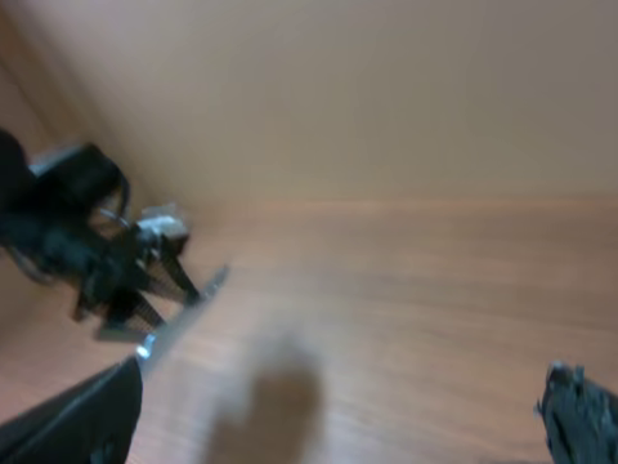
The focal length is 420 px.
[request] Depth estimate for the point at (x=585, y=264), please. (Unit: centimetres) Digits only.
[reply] 44.0
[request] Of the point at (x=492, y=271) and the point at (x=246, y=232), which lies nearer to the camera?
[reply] point at (x=492, y=271)
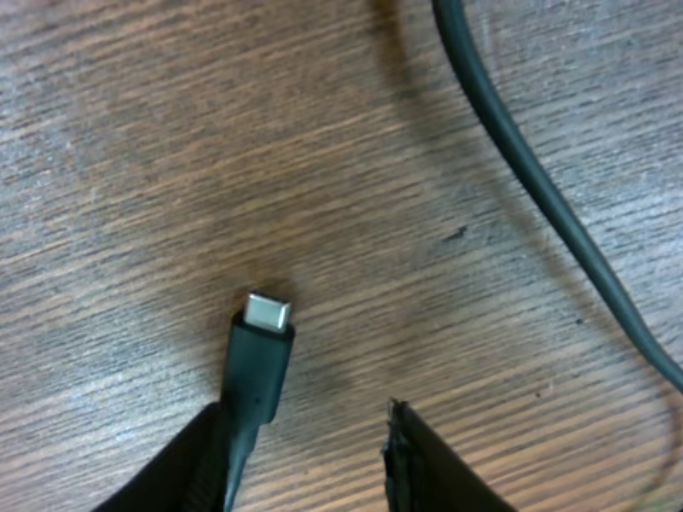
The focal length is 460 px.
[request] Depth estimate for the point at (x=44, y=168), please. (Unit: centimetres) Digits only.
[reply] 7.1
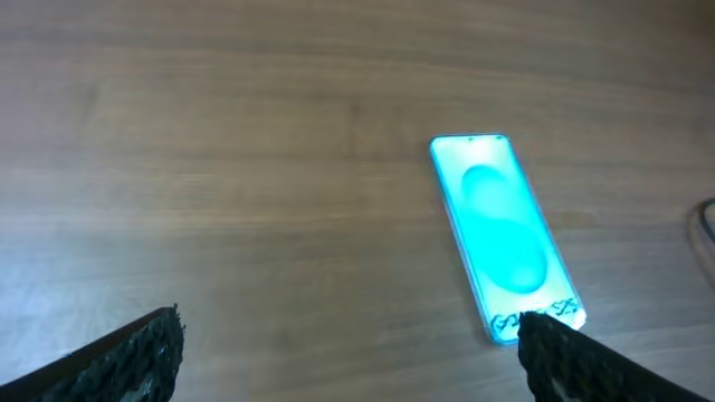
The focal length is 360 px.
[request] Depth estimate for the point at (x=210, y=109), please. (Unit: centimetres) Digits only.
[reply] 24.0
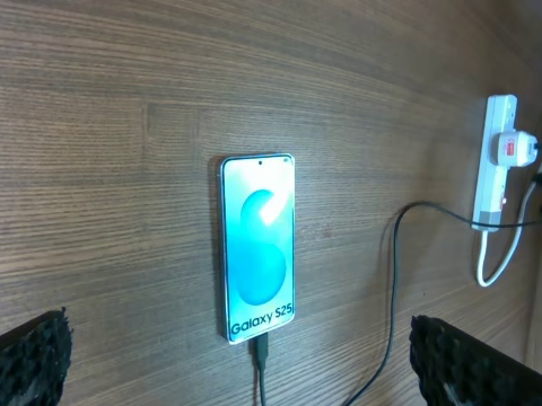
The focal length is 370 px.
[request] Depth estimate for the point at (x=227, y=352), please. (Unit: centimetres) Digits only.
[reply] 29.0
